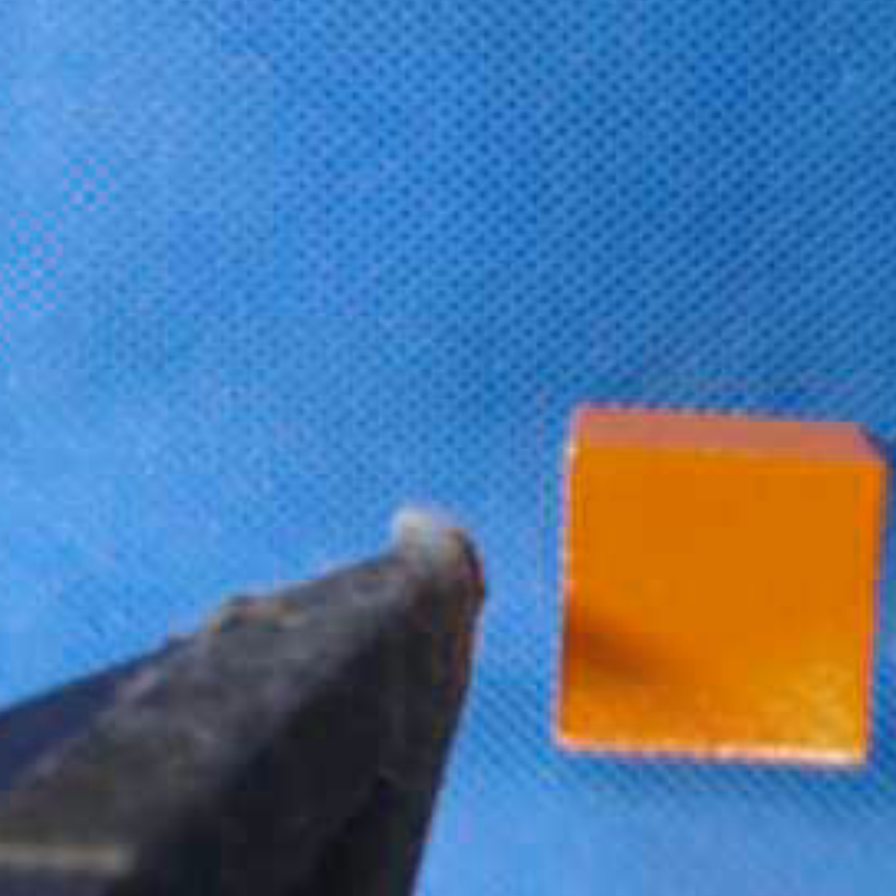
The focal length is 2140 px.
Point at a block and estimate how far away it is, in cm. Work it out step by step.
Pixel: (723, 532)
Edges: (564, 578), (873, 596)
Size in pixels = sqrt((873 - 564)^2 + (596 - 578)^2) = 310 px
Physical size: about 2.4 cm
Depth = focal length * physical size / size in pixels = 2140 * 2.4 / 310 = 16.6 cm
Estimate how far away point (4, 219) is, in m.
0.190
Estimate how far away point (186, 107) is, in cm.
18.9
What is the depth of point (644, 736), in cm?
16.8
